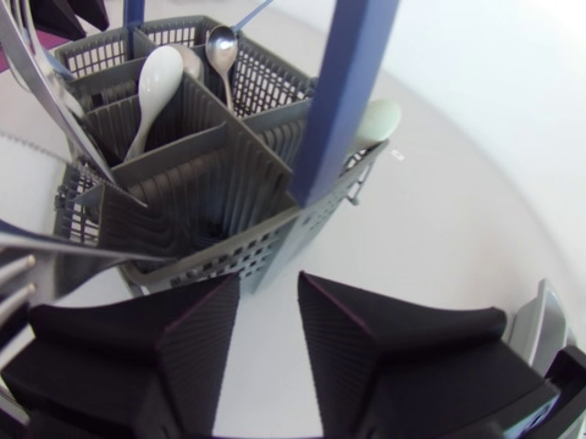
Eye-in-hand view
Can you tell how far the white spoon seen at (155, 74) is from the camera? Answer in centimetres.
12.5

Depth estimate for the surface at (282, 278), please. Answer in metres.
0.216

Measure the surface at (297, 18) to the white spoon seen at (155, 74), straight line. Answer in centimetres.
69.5

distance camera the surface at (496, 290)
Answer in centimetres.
27.9

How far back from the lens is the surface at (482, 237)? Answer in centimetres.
32.5

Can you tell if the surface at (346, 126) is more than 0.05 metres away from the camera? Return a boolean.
True

